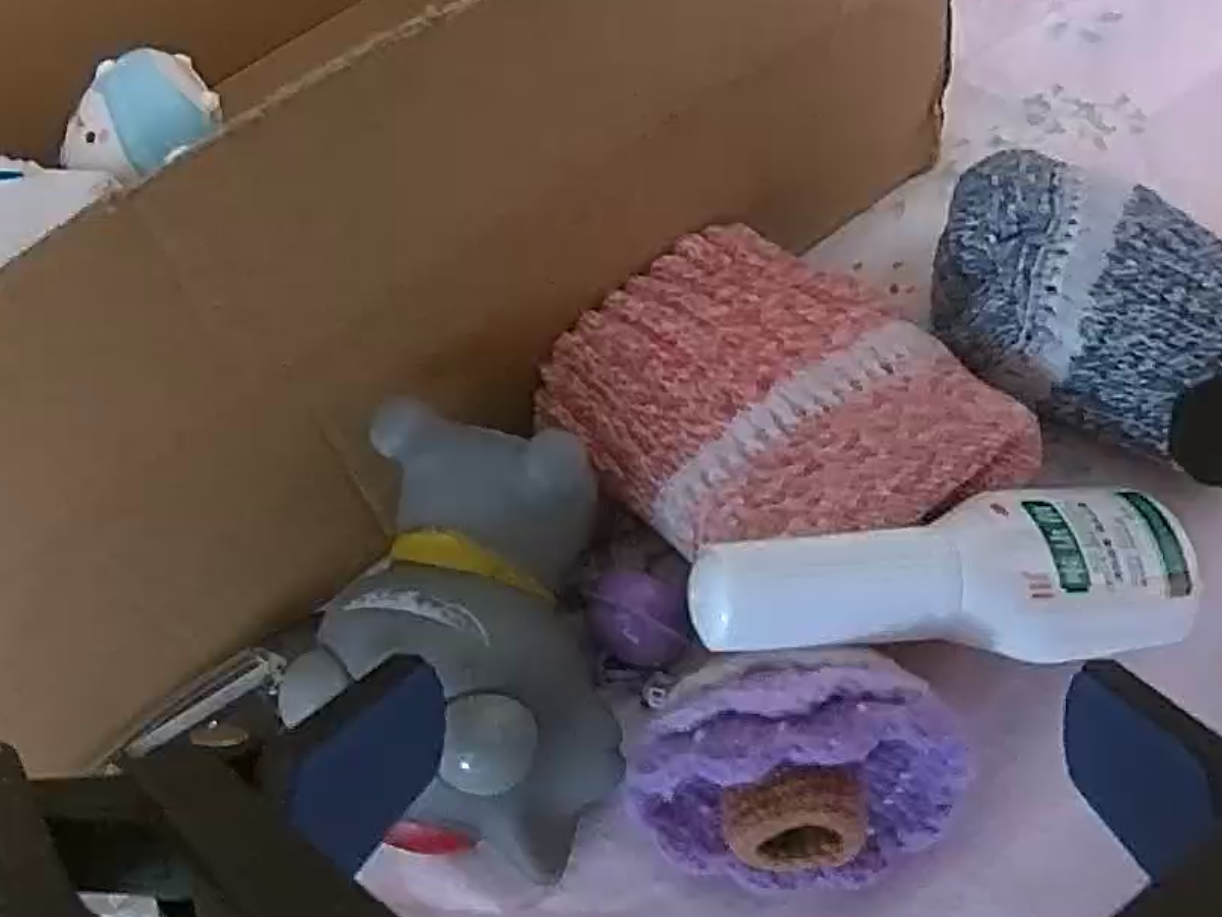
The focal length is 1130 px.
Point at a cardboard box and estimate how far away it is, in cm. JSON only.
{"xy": [109, 470], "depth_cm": 15.5}
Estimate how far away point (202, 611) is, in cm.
18.6
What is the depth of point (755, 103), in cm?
21.6
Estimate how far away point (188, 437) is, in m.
0.163
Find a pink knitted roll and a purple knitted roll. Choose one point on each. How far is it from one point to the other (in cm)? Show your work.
Pink knitted roll: pixel (734, 388), depth ≈ 19.7 cm
Purple knitted roll: pixel (751, 716), depth ≈ 15.8 cm
Gap in the image plane ≈ 4.7 cm
Depth gap = 19.7 - 15.8 = 3.9 cm
Straight-line distance = sqrt(gap in the image plane^2 + depth gap^2) = sqrt(4.7^2 + 3.9^2) = 6.1 cm
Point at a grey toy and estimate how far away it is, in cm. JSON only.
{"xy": [498, 511], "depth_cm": 18.1}
